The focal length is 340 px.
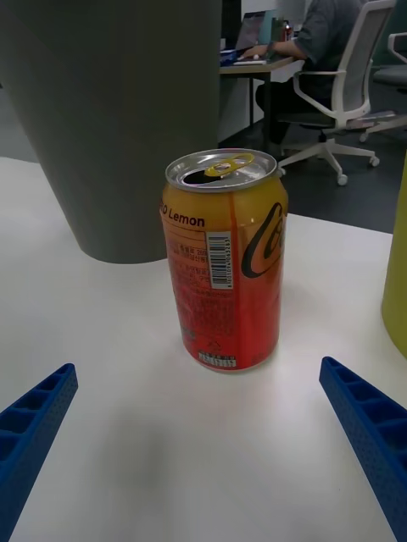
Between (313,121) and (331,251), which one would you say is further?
(313,121)

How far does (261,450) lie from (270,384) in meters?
0.04

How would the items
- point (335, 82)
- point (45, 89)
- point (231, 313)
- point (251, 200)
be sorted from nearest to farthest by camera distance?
point (251, 200), point (231, 313), point (45, 89), point (335, 82)

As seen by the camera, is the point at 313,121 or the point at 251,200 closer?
the point at 251,200

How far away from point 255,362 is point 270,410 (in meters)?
0.03

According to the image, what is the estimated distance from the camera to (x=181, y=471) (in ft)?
0.55

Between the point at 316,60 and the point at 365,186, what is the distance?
0.76 meters

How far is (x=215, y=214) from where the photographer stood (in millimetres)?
145

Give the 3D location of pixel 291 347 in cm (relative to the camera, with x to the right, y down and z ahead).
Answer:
(6.2, 5.1, 22.7)

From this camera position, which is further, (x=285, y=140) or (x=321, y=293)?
(x=285, y=140)

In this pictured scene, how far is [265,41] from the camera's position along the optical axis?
210.7 centimetres

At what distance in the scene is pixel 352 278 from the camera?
10.89 inches

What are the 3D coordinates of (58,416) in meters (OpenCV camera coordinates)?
(-0.052, 0.053, 0.122)

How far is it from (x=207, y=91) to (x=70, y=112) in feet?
0.35

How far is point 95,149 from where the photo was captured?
260 millimetres

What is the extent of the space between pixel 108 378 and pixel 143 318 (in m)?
0.06

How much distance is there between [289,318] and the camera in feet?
0.82

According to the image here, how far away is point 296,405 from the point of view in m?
0.19

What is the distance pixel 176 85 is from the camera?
0.800ft

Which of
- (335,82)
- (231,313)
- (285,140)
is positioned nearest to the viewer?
(231,313)

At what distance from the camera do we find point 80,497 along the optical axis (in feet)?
0.52

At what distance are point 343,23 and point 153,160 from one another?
192.8 cm

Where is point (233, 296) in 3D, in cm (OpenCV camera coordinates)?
(1.7, 1.2, 16.9)
